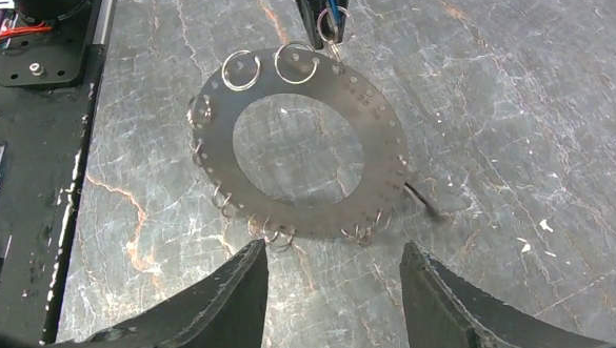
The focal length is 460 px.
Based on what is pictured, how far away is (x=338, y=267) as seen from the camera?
1.049ft

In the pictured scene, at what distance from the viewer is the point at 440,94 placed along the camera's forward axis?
393 mm

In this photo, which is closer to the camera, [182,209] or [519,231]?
[519,231]

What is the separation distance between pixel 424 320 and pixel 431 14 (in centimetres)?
39.9

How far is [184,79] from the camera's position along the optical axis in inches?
16.43

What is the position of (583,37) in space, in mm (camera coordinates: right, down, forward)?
(261, -130, 418)

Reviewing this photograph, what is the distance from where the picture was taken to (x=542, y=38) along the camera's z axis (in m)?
0.420

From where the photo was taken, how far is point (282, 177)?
0.360 metres

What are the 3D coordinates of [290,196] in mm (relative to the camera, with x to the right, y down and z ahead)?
(-13, 17, 351)

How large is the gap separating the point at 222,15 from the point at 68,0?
0.137 m

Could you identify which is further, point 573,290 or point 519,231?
point 519,231

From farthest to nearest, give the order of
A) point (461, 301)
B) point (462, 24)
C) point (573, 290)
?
point (462, 24)
point (573, 290)
point (461, 301)

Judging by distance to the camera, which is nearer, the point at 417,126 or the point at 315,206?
the point at 315,206

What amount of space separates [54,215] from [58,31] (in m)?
0.188

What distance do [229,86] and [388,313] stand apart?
0.178m

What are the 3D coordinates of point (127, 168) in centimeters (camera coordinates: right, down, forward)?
(-14.2, -0.4, 37.3)

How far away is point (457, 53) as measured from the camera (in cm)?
41.5

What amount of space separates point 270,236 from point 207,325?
253 mm

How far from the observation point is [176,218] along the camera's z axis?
0.347 metres

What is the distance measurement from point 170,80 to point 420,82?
8.74 inches

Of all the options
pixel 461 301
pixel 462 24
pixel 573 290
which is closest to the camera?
pixel 461 301

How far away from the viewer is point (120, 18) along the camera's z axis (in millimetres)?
461

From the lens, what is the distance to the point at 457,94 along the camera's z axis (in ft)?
1.286
